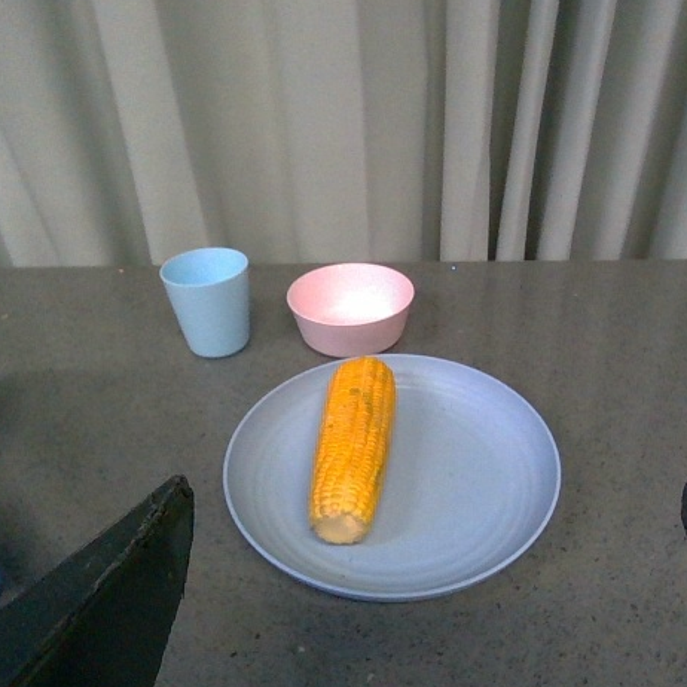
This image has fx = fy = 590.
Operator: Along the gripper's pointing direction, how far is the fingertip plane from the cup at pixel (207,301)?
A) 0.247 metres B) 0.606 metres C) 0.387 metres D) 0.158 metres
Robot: C)
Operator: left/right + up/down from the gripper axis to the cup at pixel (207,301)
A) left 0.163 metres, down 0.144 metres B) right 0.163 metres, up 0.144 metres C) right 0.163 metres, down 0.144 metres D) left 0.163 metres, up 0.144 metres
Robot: A)
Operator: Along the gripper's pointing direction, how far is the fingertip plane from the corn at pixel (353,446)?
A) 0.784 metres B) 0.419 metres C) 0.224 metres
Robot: C)
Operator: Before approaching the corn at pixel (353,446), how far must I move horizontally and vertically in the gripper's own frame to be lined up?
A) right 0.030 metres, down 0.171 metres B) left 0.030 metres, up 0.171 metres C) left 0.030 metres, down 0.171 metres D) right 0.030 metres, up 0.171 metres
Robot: C)
